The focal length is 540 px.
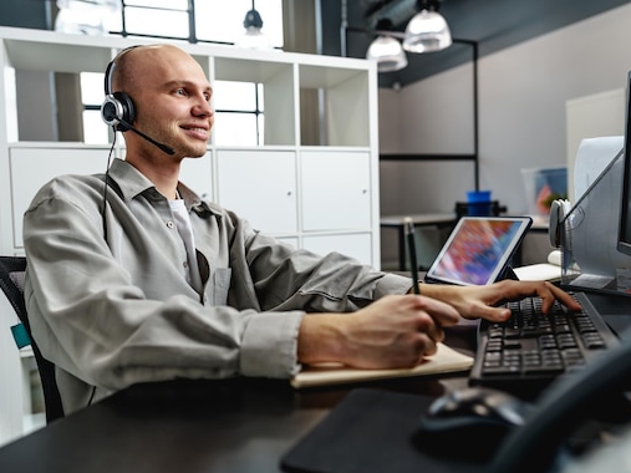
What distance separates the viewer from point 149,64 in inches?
45.8

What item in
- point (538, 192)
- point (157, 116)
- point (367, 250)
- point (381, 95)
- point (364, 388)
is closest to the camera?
point (364, 388)

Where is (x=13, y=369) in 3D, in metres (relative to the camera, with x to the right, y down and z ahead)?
(-1.18, 0.52, 2.06)

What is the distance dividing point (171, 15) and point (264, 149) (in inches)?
149

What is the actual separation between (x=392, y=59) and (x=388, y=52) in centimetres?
7

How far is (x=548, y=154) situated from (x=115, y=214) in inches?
157

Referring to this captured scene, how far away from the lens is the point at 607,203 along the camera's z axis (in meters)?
1.20

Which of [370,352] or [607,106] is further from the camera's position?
[607,106]

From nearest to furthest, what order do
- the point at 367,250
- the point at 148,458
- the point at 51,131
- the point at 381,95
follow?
the point at 148,458
the point at 367,250
the point at 51,131
the point at 381,95

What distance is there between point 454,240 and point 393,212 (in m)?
4.97

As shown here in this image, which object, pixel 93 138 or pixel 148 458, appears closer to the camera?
pixel 148 458

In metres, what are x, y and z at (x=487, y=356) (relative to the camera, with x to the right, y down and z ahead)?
(0.19, 0.14, 0.62)

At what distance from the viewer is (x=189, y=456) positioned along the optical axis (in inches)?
16.8

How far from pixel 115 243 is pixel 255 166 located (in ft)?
5.18

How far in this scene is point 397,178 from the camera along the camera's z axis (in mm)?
6090

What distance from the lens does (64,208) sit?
31.8 inches

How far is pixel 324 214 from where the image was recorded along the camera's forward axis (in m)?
2.69

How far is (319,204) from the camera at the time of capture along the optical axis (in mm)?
2667

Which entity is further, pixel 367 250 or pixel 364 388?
pixel 367 250

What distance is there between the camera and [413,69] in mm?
5821

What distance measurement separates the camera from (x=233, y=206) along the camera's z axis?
96.7 inches

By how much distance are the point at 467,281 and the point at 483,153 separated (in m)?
4.14

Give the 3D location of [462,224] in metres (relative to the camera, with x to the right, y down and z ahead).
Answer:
(0.34, -0.03, 1.25)
